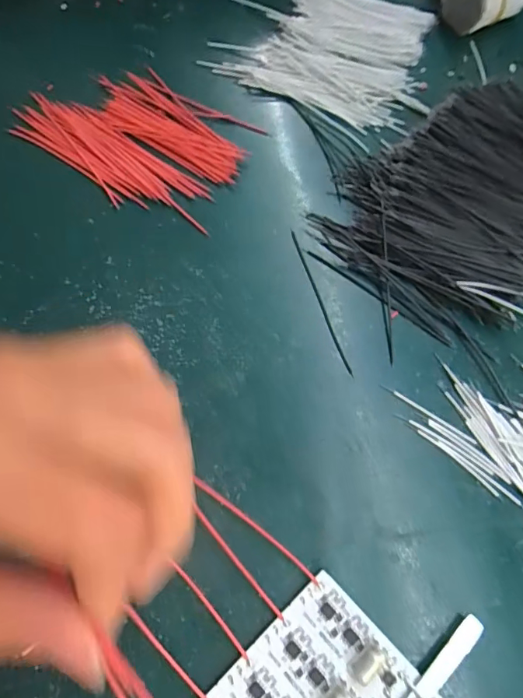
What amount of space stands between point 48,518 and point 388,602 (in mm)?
134

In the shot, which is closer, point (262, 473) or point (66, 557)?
point (66, 557)

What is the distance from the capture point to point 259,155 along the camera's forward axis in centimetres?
26.9

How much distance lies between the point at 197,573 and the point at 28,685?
68 mm

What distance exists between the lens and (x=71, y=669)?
10.9cm

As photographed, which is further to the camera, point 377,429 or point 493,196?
point 493,196

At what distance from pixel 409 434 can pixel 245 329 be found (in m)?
0.087

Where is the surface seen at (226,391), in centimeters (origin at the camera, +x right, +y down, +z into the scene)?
(-1.6, 1.9, 20.4)

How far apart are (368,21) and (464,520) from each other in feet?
1.029

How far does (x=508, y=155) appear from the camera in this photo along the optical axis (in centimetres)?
25.9

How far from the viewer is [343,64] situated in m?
0.303

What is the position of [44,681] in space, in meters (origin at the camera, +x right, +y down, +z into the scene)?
(-0.075, 0.116, 0.151)

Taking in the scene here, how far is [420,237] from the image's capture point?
0.242 metres

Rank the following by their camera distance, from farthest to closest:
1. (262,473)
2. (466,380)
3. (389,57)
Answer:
1. (389,57)
2. (466,380)
3. (262,473)

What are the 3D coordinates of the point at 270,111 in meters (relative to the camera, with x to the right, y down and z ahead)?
(0.004, -0.141, 0.287)

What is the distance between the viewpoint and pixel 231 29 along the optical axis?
32.0 centimetres

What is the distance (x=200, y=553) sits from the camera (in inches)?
6.77

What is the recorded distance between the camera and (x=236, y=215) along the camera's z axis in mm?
250

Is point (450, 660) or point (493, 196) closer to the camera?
point (450, 660)

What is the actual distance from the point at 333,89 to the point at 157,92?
106 mm

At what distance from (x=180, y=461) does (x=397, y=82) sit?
0.282m

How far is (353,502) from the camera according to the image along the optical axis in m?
0.186

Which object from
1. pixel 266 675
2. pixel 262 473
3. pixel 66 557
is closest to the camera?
pixel 66 557
